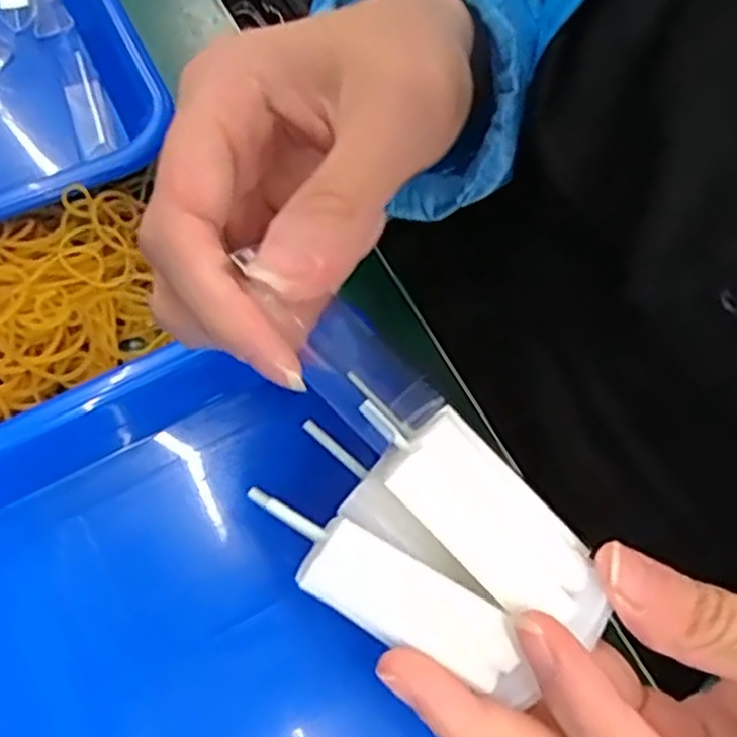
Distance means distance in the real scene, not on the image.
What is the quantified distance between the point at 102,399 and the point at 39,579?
67 mm

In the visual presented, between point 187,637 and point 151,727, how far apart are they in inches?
1.21

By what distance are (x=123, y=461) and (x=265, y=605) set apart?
7.3 cm

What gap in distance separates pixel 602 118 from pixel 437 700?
0.544ft

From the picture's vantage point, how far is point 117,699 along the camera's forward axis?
238 millimetres

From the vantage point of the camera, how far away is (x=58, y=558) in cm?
25.1

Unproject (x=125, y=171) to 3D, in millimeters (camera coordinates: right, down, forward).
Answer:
(-99, -80, 300)

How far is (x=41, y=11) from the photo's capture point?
0.346 m

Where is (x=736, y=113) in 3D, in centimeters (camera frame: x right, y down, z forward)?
(8.7, -6.1, 20.3)

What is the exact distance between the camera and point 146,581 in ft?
0.838

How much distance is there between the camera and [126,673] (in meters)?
0.243

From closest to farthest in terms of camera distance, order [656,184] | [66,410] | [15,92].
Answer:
[656,184] < [66,410] < [15,92]

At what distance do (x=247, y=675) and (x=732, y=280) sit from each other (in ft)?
0.608

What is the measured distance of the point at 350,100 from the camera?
0.588 feet

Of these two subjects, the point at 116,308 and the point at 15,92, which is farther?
the point at 15,92

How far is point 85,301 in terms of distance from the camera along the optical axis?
28.2 cm

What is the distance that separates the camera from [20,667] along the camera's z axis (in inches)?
9.33

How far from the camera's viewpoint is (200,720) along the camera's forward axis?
23.8 cm

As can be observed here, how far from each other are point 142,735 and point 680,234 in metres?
0.219

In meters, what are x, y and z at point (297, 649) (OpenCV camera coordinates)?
(-0.025, 0.096, 0.252)

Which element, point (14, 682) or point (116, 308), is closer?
point (14, 682)

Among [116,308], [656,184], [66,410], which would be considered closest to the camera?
[656,184]
